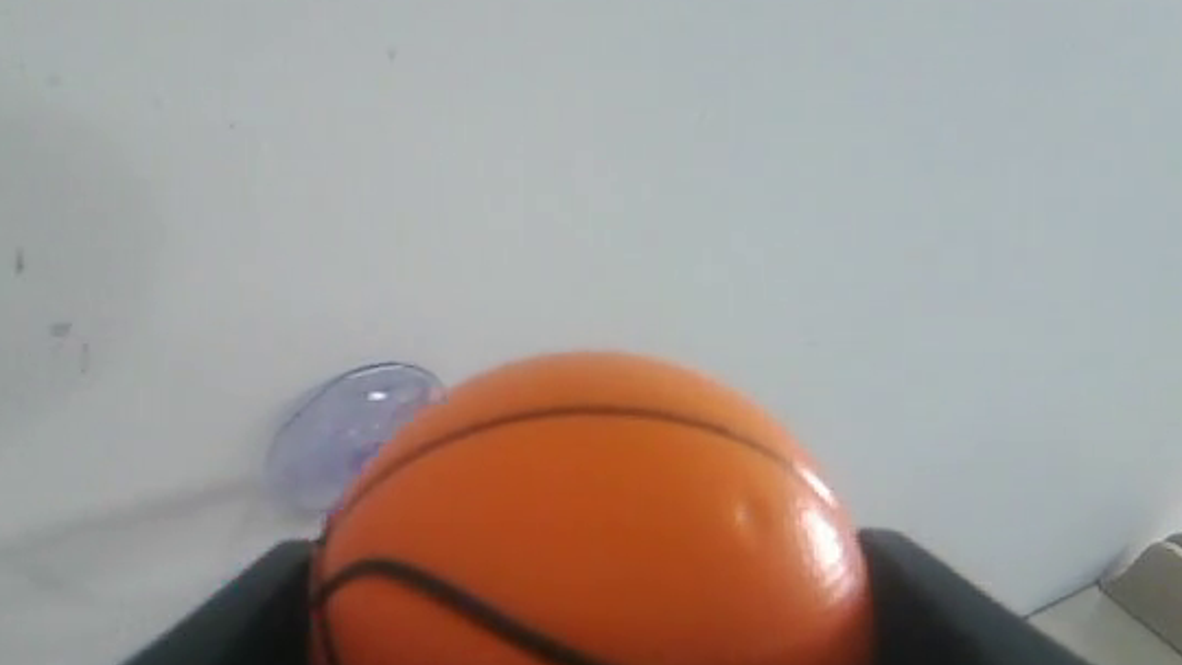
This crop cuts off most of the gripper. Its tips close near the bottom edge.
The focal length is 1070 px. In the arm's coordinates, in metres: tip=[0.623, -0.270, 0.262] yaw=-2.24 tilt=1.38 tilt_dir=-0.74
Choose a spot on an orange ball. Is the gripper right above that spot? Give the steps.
Orange ball: at (589, 642)
Going straight down, the gripper lands at: (599, 660)
Offset right in the picture: about -0.008 m
Offset up in the picture: about -0.016 m
Picture right, in the arm's axes = (cos(yaw), sin(yaw)) = (cos(-2.24), sin(-2.24)) = (-0.620, -0.784)
Picture up, in the arm's axes = (-sin(yaw), cos(yaw)) = (0.784, -0.620)
Move = offset right * picture right + offset up * picture up = -0.008 * (-0.620, -0.784) + (-0.016) * (0.784, -0.620) = (-0.008, 0.016) m
Goal = tip + move = (0.623, -0.270) + (-0.008, 0.016) = (0.615, -0.254) m
Length of the move = sqrt((-0.008)^2 + 0.016^2) = 0.018 m
Lined up (within 0.02 m)? 0.018 < 0.02, so yes
